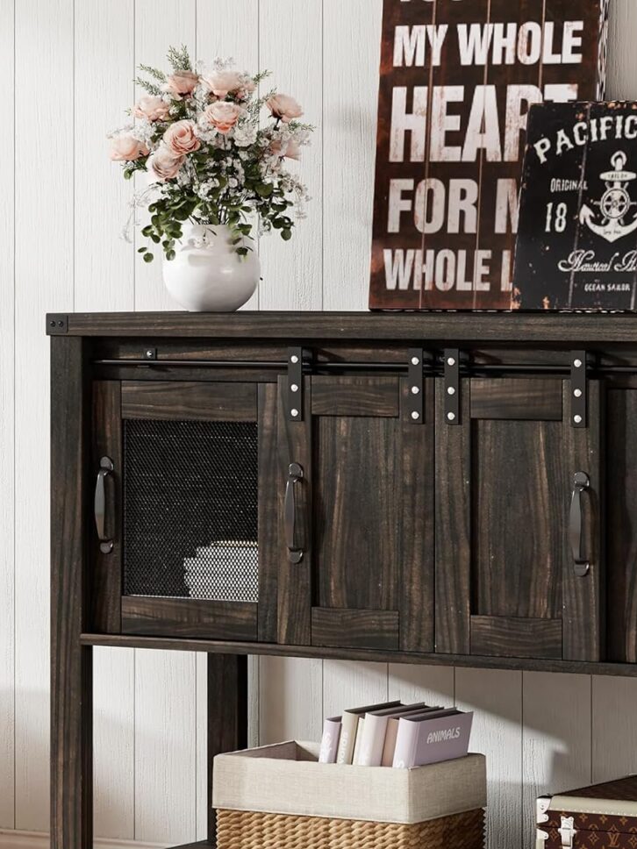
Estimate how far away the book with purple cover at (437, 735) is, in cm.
565.4
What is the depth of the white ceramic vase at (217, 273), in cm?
578.9
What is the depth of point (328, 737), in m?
5.703
